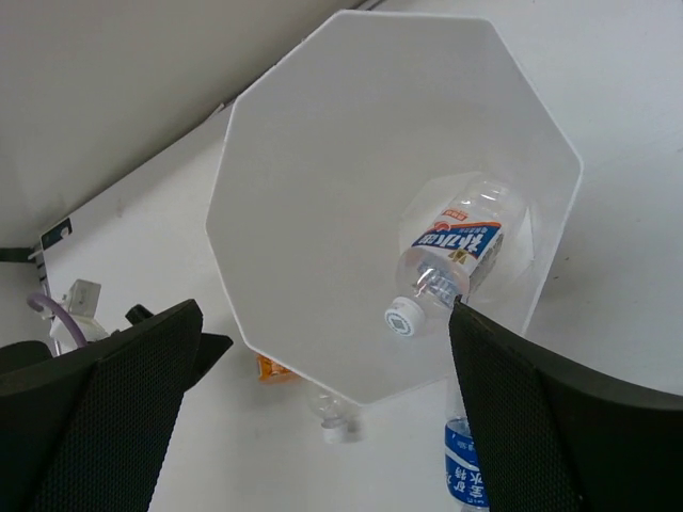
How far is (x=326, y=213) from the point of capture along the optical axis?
1.252 ft

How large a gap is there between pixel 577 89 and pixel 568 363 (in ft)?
1.443

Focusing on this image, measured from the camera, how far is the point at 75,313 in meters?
0.395

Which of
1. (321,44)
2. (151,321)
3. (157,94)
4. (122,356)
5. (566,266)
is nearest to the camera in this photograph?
(122,356)

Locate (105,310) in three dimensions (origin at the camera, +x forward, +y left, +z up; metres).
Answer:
(0.786, 0.449, -0.092)

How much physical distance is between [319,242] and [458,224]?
12.5 cm

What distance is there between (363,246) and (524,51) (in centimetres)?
27.9

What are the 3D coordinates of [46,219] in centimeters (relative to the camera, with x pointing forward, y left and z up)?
(82.1, 58.7, 8.6)

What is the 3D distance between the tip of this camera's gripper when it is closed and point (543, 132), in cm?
14.5

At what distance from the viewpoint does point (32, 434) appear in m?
0.071

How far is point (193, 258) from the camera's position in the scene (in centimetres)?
67.9

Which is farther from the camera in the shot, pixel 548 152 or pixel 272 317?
pixel 272 317

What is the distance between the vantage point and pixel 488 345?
0.110 m

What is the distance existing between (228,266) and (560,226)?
198 millimetres

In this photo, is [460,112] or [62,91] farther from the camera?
[62,91]

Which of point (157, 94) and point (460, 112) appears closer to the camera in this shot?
point (460, 112)

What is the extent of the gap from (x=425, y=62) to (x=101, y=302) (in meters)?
0.762

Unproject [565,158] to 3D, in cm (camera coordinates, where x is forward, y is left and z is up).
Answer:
(19.1, -10.3, 4.8)

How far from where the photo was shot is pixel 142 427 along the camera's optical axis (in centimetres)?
10.8

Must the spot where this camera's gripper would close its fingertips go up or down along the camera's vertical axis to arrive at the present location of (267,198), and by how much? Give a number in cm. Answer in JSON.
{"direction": "up", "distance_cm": 6.5}

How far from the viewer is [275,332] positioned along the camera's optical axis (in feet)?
0.895

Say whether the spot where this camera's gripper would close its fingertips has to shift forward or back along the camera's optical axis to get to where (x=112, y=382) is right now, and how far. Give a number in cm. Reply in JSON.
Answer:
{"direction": "back", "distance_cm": 5.5}

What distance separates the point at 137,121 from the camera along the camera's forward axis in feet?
2.054

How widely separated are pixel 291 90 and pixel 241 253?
4.54 inches

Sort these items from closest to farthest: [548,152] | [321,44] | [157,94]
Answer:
[548,152], [321,44], [157,94]

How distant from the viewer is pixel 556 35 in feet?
1.440

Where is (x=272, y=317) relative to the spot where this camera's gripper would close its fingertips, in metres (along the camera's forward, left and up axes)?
(0.132, 0.040, -0.020)
